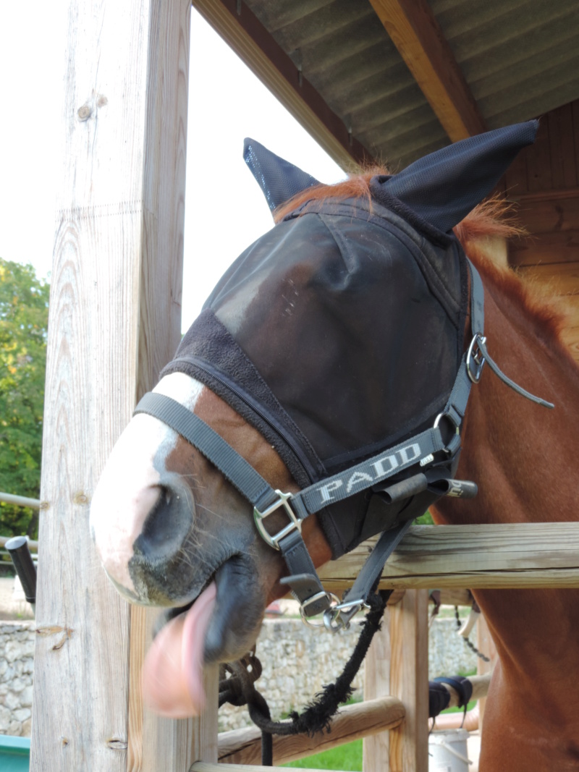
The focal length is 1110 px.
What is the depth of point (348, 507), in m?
0.965
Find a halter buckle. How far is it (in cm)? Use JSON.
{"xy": [268, 511], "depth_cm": 90.1}
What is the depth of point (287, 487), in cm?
93.0
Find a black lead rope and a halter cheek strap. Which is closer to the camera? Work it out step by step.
Black lead rope: at (321, 701), depth ≈ 116.5 cm
Halter cheek strap: at (347, 480), depth ≈ 94.8 cm
Comparison: 94.8 < 116.5
Closer: halter cheek strap
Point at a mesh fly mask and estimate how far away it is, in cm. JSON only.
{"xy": [348, 353], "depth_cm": 96.6}
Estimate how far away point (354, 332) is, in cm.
96.6
